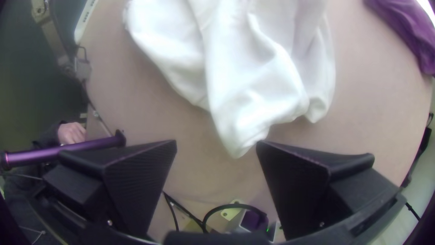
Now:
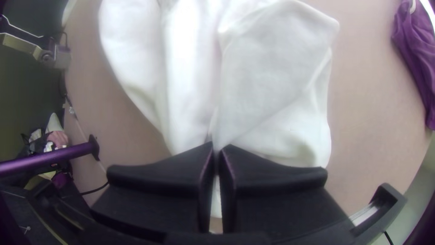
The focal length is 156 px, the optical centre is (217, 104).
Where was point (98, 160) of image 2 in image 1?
hidden
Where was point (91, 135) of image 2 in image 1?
[117, 130]
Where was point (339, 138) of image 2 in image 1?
[335, 84]
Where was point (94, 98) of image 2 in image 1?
[121, 95]
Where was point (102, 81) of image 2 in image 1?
[128, 78]
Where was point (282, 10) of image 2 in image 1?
out of view
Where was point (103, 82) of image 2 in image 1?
[129, 79]
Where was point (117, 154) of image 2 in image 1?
[145, 140]
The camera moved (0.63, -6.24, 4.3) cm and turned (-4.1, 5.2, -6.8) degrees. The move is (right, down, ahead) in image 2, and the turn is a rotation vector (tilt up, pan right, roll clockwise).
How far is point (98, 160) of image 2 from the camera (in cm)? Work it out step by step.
In image 1: hidden, so can't triangulate
Estimated depth ≈ 27.2 cm
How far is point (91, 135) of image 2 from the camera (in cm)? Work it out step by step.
In image 1: (117, 130)
Lens distortion: too large to triangulate
Estimated depth ≈ 27.1 cm
